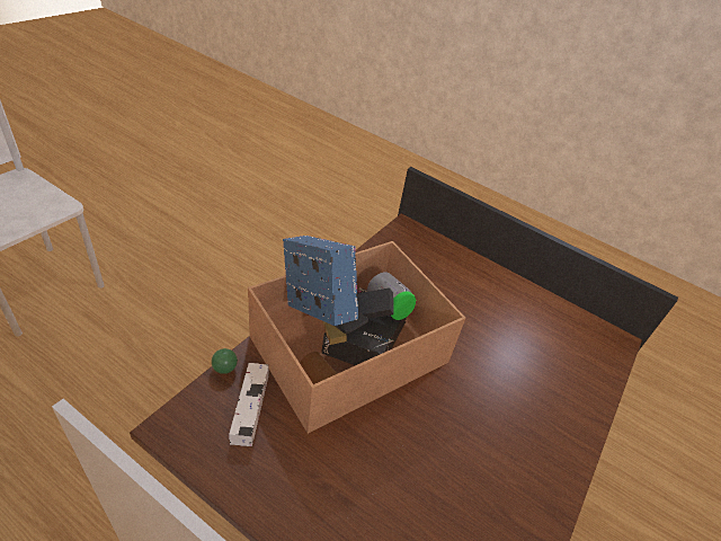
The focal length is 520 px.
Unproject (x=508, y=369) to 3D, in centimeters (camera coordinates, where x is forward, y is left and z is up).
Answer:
(130.3, -38.0, -25.4)

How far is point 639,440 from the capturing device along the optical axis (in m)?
2.22

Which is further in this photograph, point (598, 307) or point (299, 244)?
point (598, 307)

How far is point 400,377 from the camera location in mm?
1191

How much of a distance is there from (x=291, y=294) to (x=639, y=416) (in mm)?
1923

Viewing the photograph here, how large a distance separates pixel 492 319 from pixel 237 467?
767 millimetres

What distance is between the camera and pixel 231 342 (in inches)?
92.68

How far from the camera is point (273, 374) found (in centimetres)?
120.6

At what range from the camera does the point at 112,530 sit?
1744mm

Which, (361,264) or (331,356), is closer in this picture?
(331,356)

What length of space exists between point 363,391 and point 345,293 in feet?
0.75

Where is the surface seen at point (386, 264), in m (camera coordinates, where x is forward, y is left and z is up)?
(1.399, -0.072, 0.016)

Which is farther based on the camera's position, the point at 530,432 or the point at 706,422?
the point at 706,422

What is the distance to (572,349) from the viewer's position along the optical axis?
137.7cm

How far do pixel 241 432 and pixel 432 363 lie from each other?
46.3 centimetres

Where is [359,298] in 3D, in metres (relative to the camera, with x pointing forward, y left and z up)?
(1.221, 0.001, -0.066)

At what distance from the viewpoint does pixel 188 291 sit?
2546 mm

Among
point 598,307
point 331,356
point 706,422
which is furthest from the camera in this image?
point 706,422

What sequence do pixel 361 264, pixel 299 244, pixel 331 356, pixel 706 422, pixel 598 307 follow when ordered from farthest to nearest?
1. pixel 706 422
2. pixel 598 307
3. pixel 361 264
4. pixel 331 356
5. pixel 299 244

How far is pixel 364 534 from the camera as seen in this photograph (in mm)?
974

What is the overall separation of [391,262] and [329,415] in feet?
1.48

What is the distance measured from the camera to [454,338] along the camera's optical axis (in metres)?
1.22

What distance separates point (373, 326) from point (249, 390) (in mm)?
316
